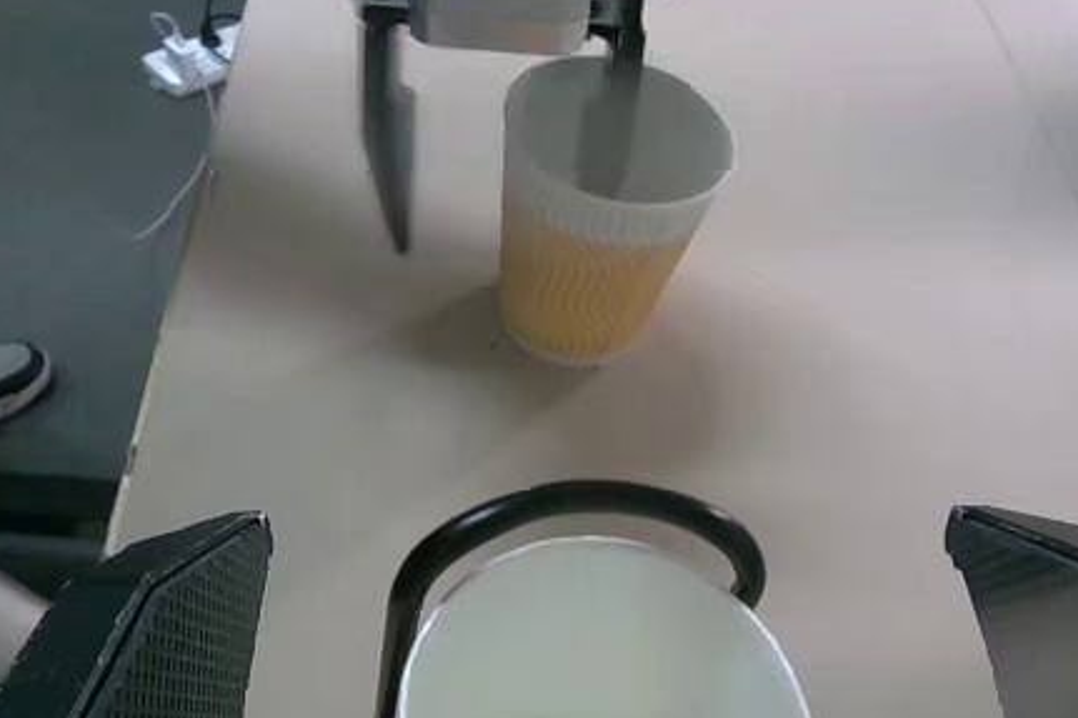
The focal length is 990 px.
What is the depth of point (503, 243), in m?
0.325
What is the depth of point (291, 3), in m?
0.446
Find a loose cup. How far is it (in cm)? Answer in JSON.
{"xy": [594, 213], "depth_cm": 28.5}
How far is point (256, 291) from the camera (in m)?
0.347
